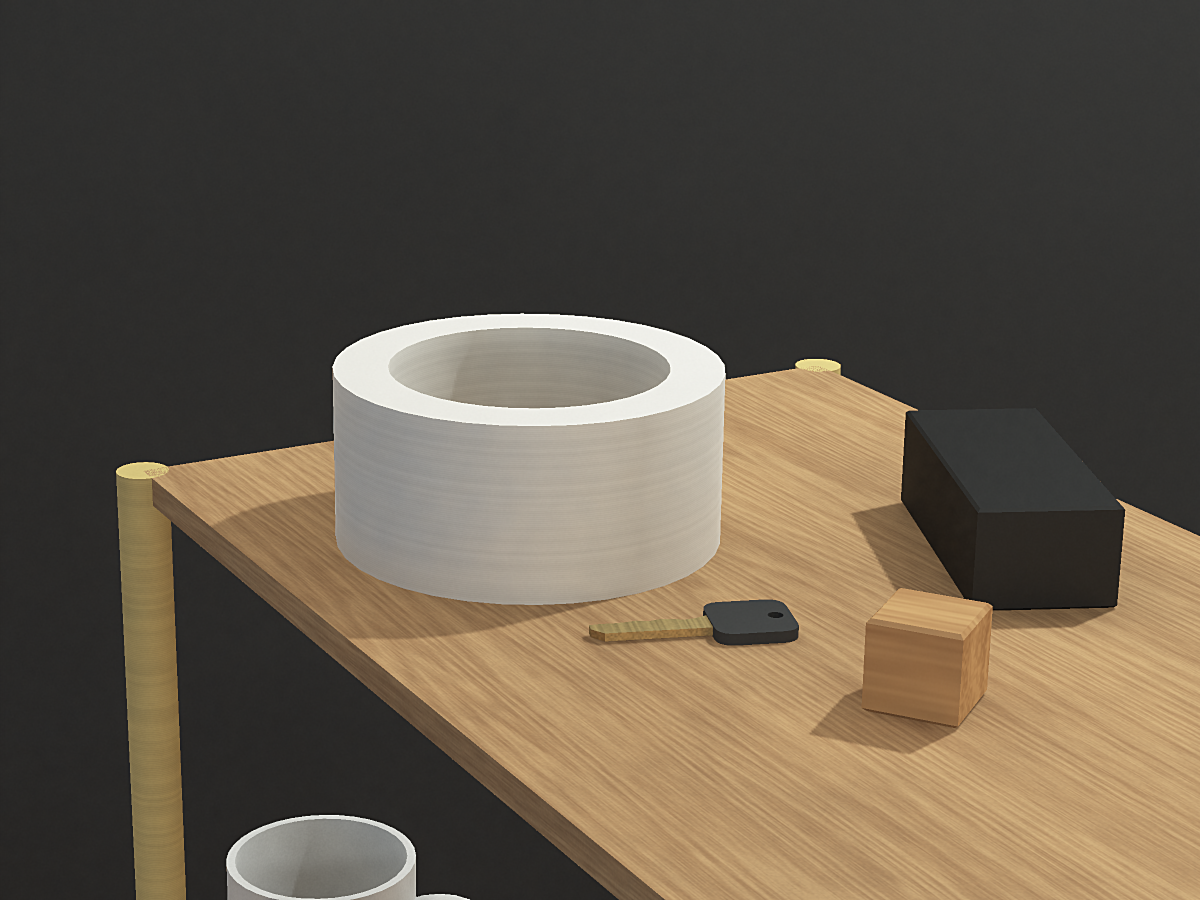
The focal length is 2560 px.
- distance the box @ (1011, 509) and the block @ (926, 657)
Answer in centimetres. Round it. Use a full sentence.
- The vector from the box @ (1011, 509) to the block @ (926, 657) has a length of 8 cm.
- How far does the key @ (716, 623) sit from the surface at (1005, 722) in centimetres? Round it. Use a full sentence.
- The 3D distance between the surface at (1005, 722) and the key @ (716, 623) comes to 8 cm.
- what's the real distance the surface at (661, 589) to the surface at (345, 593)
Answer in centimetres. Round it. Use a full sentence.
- The distance separating the surface at (661, 589) and the surface at (345, 593) is roughly 8 cm.
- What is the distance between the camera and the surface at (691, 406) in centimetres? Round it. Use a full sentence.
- The camera's distance to the surface at (691, 406) comes out to 66 cm.
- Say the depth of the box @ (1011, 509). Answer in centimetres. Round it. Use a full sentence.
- Relative to the camera, the box @ (1011, 509) sits at a depth of 65 cm.
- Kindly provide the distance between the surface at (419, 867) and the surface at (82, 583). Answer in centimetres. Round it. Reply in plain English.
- Straight-line distance, the surface at (419, 867) to the surface at (82, 583): 23 cm.
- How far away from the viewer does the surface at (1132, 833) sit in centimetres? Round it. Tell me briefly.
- The surface at (1132, 833) sits 54 cm from the camera.
